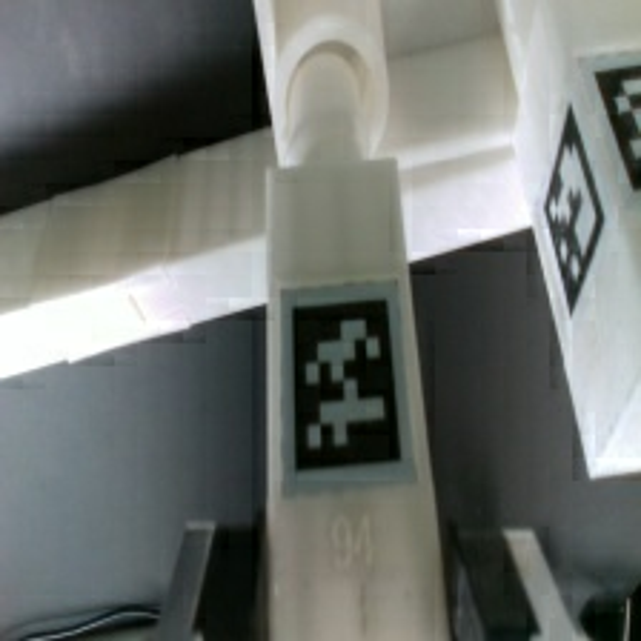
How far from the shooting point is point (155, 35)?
0.149 metres

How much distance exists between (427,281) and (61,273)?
155 mm

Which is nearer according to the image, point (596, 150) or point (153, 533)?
point (596, 150)

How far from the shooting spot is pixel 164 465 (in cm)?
29.0

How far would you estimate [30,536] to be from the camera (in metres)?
0.331

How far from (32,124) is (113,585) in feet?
0.956

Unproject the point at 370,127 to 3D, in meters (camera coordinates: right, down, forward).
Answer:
(0.013, -0.030, 0.129)

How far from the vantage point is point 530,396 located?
0.901ft

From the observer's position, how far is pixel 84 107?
16.1 centimetres

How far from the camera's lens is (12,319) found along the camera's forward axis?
0.164m

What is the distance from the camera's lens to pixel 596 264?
97 millimetres

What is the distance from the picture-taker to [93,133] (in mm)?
166

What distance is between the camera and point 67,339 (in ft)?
0.558

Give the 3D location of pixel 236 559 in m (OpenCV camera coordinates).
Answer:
(-0.016, 0.024, 0.080)

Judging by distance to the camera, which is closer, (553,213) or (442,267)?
(553,213)

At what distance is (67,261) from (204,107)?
5.9 cm

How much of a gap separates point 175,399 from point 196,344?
3.4cm

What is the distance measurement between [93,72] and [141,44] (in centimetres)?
1.9

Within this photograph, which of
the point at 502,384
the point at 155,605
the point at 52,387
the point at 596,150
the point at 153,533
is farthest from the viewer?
the point at 155,605

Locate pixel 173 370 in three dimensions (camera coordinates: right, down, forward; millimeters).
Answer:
(-81, 17, 242)

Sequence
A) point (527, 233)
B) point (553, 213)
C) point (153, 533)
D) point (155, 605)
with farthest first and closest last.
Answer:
point (155, 605) > point (153, 533) > point (527, 233) > point (553, 213)

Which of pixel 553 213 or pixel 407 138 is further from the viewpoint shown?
pixel 407 138

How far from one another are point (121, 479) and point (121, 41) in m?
0.196
